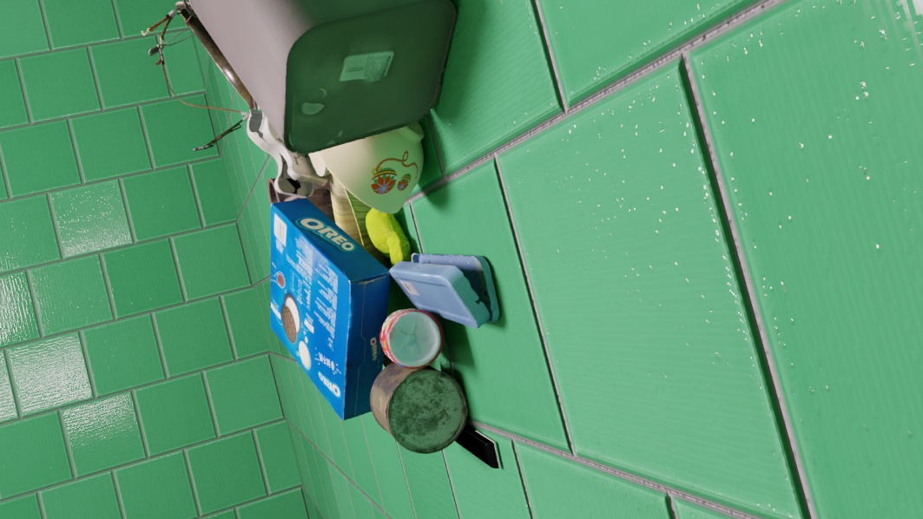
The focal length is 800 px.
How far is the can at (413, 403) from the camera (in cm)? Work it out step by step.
Opposite edges: (371, 408), (468, 408)
Physical size: about 10.7 cm
Size in the image = 468 - 371 = 97 px
Distance = focal length * physical size / size in the image = 800 * 10.7 / 97 = 88.2 cm
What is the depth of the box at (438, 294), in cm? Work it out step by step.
Opposite edges: (391, 276), (494, 281)
Physical size: about 10.3 cm
Size in the image = sqrt((494 - 391)^2 + (281 - 276)^2) = 103 px
Distance = focal length * physical size / size in the image = 800 * 10.3 / 103 = 80.0 cm
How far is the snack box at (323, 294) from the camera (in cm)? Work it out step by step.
Opposite edges: (276, 203), (368, 412)
Physical size: about 29.0 cm
Size in the image = sqrt((368 - 276)^2 + (412 - 203)^2) = 228 px
Distance = focal length * physical size / size in the image = 800 * 29.0 / 228 = 101.8 cm
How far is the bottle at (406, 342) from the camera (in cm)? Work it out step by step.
Opposite edges: (379, 338), (442, 338)
Physical size: about 6.9 cm
Size in the image = 442 - 379 = 63 px
Distance = focal length * physical size / size in the image = 800 * 6.9 / 63 = 87.6 cm
